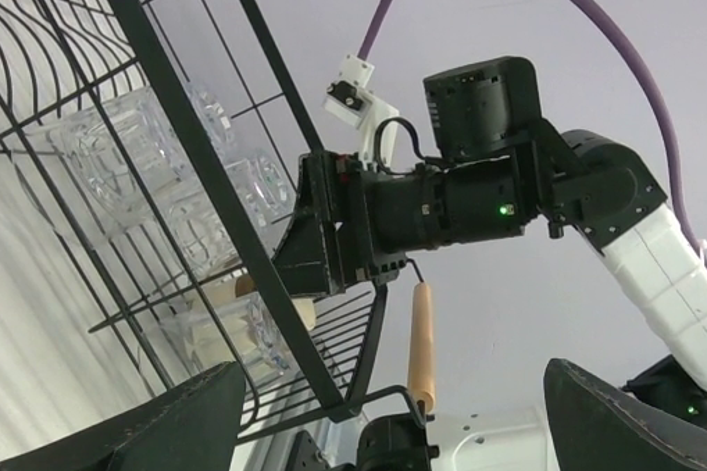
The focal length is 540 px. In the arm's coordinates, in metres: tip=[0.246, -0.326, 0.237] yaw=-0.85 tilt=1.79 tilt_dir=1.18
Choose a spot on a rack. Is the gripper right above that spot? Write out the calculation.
Rack: at (172, 109)
Spot straight below the gripper: left of the picture
Gap right in the picture: about -0.110 m, ignoring height (the point only appears right of the landing spot because of the viewpoint)
Gap up in the picture: about 0.152 m
Picture right, in the arm's axes = (cos(yaw), sin(yaw)) = (cos(-0.85), sin(-0.85)) = (0.660, -0.751)
Picture up, in the arm's axes = (-sin(yaw), cos(yaw)) = (0.751, 0.660)
Move = gap right * picture right + gap up * picture up = -0.110 * (0.660, -0.751) + 0.152 * (0.751, 0.660) = (0.042, 0.183) m
New position = tip + move = (0.246, -0.326) + (0.042, 0.183) = (0.288, -0.143) m
Distance to move = sqrt(0.042^2 + 0.183^2) = 0.188 m
Lined up (within 0.02 m)? 0.188 >= 0.02, so no
